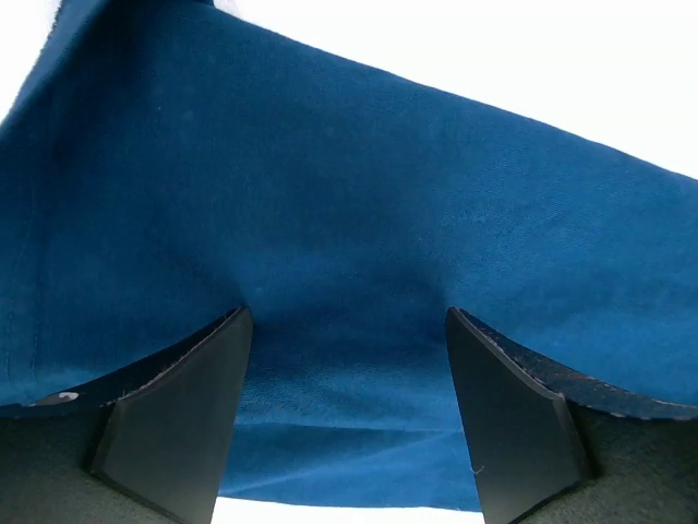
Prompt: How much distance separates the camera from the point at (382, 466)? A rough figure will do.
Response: It's roughly 8in from the lens.

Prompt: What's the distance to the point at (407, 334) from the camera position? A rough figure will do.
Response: Its depth is about 6in.

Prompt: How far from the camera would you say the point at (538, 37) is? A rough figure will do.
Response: Depth: 6in.

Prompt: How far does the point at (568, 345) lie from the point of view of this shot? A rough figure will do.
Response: It's about 7in away.

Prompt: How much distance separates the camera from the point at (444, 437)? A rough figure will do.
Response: That's 7in.

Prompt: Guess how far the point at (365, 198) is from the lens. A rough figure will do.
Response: About 5in from the camera.

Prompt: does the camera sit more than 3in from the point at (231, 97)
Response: yes

